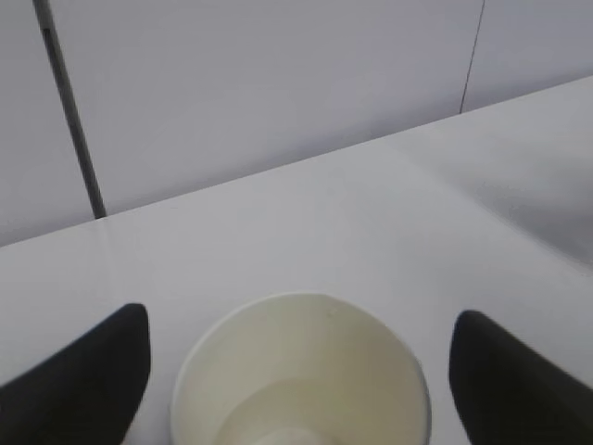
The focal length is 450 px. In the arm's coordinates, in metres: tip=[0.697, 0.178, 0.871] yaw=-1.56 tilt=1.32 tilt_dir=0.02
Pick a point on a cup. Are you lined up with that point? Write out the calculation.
Cup: pixel (302, 371)
Where the gripper would land if lowered vertically: below the picture
Error right in the picture ≈ -0.002 m
Error up in the picture ≈ 0.023 m
Picture right, in the arm's axes = (cos(yaw), sin(yaw)) = (cos(-1.56), sin(-1.56)) = (0.011, -1.000)
Picture up, in the arm's axes = (-sin(yaw), cos(yaw)) = (1.000, 0.011)
Move = error right × picture right + error up × picture up = -0.002 × (0.011, -1.000) + 0.023 × (1.000, 0.011) = (0.023, 0.002) m
Target = tip + move = (0.697, 0.178) + (0.023, 0.002) = (0.720, 0.180) m
Distance to move = √(0.023² + 0.002²) = 0.023 m
Lined up (within 0.02 m)? 0.023 ≥ 0.02, so no
